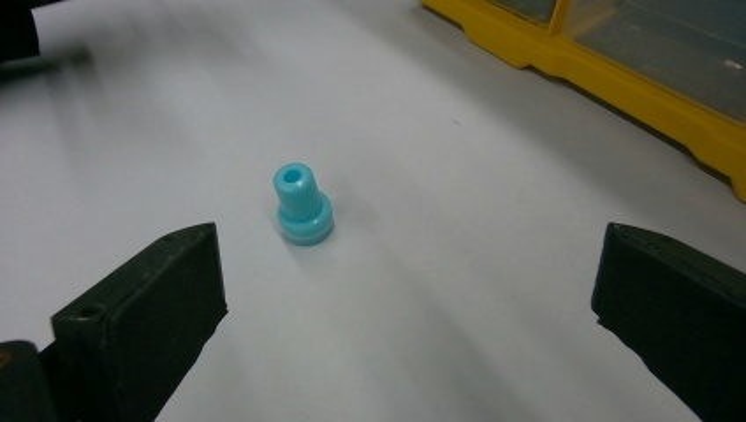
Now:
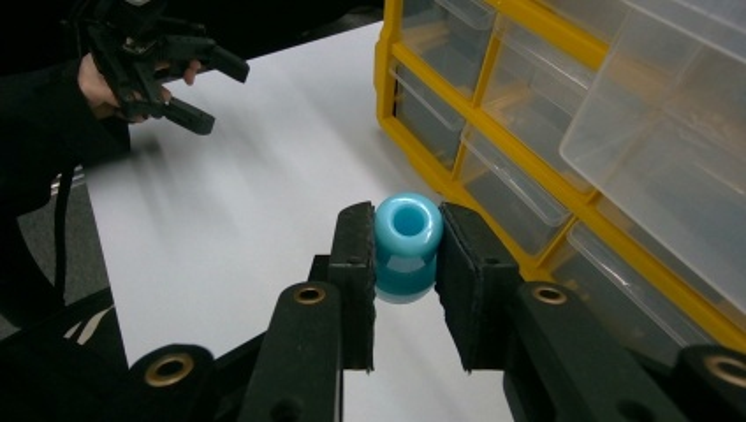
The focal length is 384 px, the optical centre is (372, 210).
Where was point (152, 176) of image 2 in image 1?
[74, 95]
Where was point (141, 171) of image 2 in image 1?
[59, 89]
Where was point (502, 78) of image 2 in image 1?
out of view
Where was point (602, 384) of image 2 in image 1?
on the gripper
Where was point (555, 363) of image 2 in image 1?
on the gripper
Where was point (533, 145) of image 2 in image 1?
out of view
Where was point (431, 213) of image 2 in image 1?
moved
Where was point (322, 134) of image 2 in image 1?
[329, 20]
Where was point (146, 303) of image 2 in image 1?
[35, 272]
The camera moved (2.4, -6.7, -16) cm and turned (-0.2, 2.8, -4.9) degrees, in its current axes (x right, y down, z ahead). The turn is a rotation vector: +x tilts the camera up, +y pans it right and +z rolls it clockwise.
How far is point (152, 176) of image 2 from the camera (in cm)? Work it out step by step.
Same point in image 1: (74, 95)
Lens distortion: small
With the camera's turn undone = (74, 95) rotated by (0.2, -2.8, 4.9) degrees = (54, 62)
Shift in y = 62 - 176 = -114 px
Pixels from centre = 62 - 210 = -148 px
Depth = (focal length * move down - pixels from centre * move ahead) / shift = (384 * (-6.7) - (-148) * (-16)) / (-114) = (-2572.8 - 2368) / (-114) = -4940.8 / (-114) = 43.3 cm
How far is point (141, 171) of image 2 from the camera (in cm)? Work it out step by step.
Same point in image 1: (59, 89)
Lens distortion: small
With the camera's turn undone = (59, 89) rotated by (0.2, -2.8, 4.9) degrees = (38, 54)
Shift in y = 54 - 171 = -117 px
Pixels from centre = 54 - 210 = -156 px
Depth = (focal length * move down - pixels from centre * move ahead) / shift = (384 * (-6.7) - (-156) * (-16)) / (-117) = (-2572.8 - 2496) / (-117) = -5068.8 / (-117) = 43.3 cm
